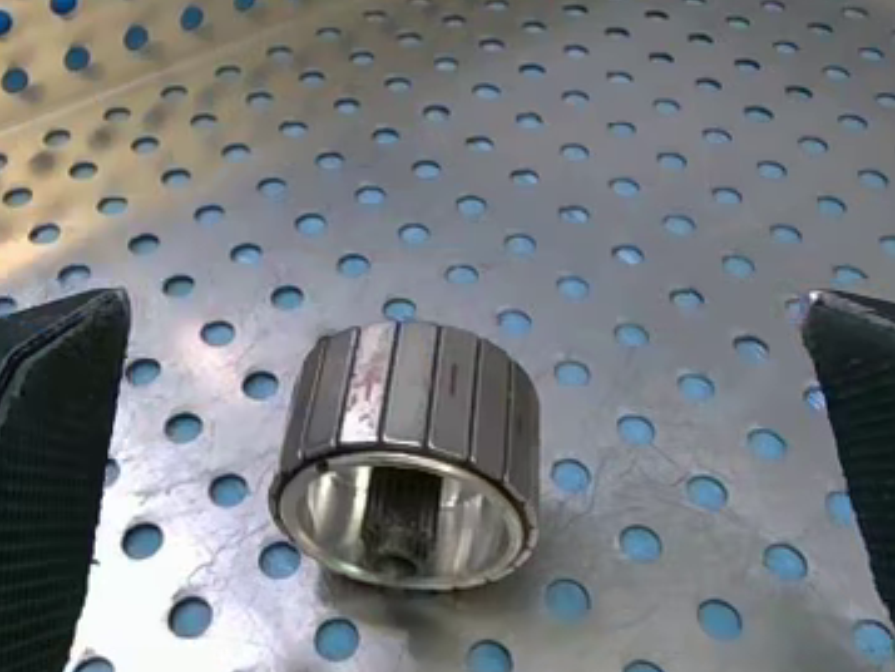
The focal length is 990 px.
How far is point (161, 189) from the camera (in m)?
0.210
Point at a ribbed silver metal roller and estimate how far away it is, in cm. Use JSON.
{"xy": [382, 382], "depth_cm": 12.7}
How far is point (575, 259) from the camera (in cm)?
19.1
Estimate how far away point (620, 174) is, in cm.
20.8
